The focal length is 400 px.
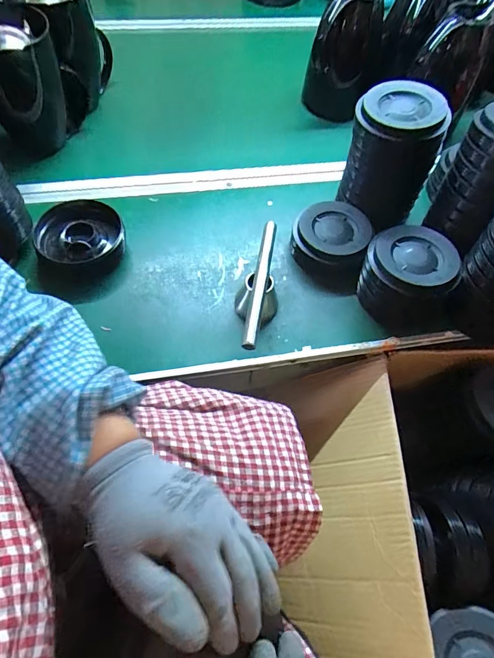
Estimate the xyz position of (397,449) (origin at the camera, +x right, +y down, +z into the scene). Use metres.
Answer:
(0.194, 0.154, 0.515)

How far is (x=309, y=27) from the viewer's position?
1.015m

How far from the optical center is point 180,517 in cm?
24.4

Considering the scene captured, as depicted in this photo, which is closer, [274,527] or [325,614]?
[274,527]

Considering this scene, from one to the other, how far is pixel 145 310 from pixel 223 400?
0.672ft

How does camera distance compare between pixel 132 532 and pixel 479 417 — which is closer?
pixel 132 532

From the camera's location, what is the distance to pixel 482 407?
22.64 inches

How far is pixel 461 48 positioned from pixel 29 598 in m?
0.943

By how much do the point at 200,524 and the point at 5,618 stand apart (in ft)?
0.342

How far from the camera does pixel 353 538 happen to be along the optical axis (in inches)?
19.82

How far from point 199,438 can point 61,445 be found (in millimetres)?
143

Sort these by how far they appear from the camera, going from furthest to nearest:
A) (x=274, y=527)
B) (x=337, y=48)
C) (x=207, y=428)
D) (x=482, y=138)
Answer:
(x=337, y=48)
(x=482, y=138)
(x=207, y=428)
(x=274, y=527)

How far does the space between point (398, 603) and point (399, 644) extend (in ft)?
0.119

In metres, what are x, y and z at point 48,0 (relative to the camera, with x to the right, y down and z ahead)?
(-0.313, -0.517, 0.630)

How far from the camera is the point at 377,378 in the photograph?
576 mm

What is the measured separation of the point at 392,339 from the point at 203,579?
0.419m

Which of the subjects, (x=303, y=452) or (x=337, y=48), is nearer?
(x=303, y=452)

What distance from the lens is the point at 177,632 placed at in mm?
216

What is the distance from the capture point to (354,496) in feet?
1.715

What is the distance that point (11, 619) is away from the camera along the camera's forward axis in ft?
0.646

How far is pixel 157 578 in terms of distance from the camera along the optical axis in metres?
0.230

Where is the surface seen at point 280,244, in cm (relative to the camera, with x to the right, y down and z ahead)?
(5.3, -13.5, 63.7)

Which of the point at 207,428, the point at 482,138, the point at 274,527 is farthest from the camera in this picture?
the point at 482,138
